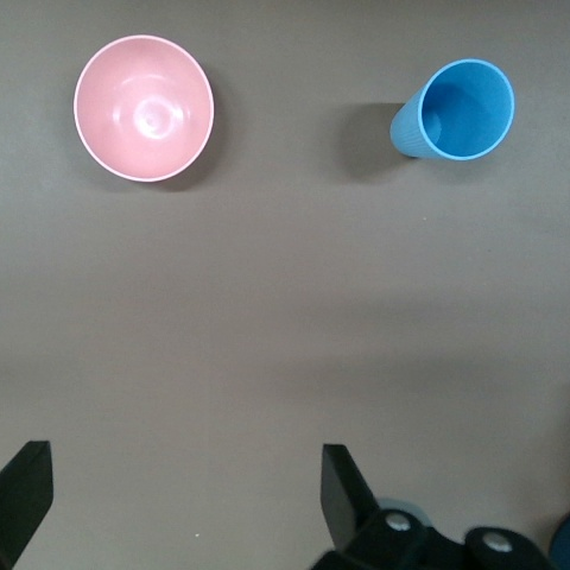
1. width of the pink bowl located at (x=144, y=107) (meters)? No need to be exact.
approx. 0.13 meters
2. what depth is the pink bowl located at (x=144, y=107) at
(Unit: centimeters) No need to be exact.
approx. 48 centimeters
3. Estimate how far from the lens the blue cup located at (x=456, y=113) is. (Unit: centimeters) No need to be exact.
approx. 46 centimeters
